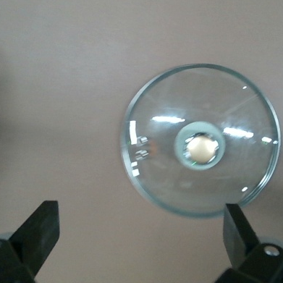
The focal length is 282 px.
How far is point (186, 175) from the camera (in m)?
0.44
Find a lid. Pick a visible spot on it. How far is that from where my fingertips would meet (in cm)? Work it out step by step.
Where the fingertips would meet: pixel (141, 218), depth ~ 16.4 cm
Lid: pixel (201, 139), depth ~ 38.2 cm
Ahead = object depth - fingertip depth = 38.2 - 16.4 = 21.8 cm
Right of the fingertips ~ 6.8 cm
Down from the fingertips ~ -2.6 cm
Total distance = sqrt(ahead**2 + right**2 + down**2) = sqrt(21.8**2 + 6.8**2 + (-2.6)**2) = 23.0 cm
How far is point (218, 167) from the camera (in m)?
0.43
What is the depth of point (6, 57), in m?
0.44
